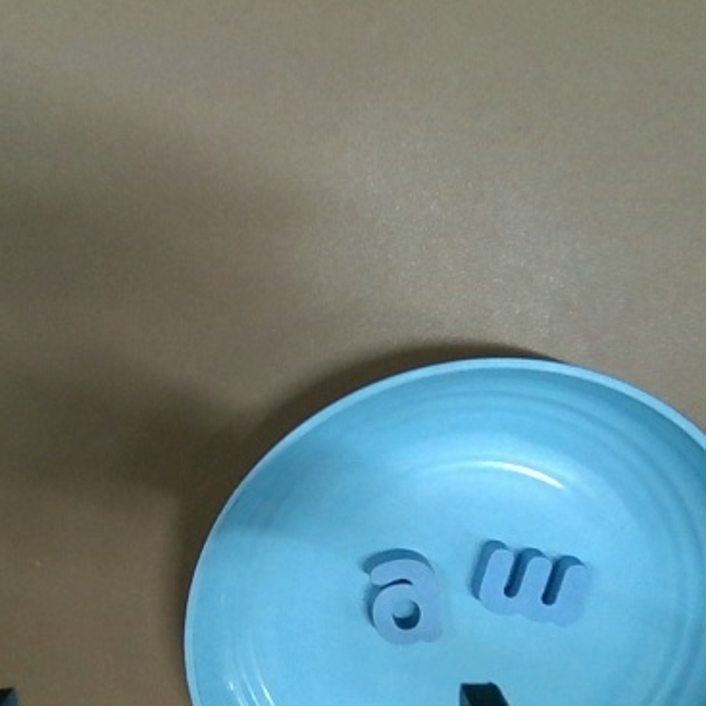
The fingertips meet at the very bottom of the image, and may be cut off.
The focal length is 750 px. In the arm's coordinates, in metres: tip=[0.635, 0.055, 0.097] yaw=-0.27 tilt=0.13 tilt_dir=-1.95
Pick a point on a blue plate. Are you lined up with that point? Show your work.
Blue plate: pixel (287, 539)
Where the gripper would land: (258, 543)
Gap right in the picture ≈ 0.009 m
Gap up in the picture ≈ 0.000 m
Picture right, in the arm's axes = (cos(yaw), sin(yaw)) = (cos(-0.27), sin(-0.27)) = (0.964, -0.267)
Picture up, in the arm's axes = (-sin(yaw), cos(yaw)) = (0.267, 0.964)
Move = gap right × picture right + gap up × picture up = 0.009 × (0.964, -0.267) + 0.000 × (0.267, 0.964) = (0.009, -0.002) m
New position = tip + move = (0.635, 0.055) + (0.009, -0.002) = (0.644, 0.053) m
Length of the move = √(0.009² + (-0.002)²) = 0.009 m
Lined up (within 0.02 m)? 0.009 < 0.02, so yes
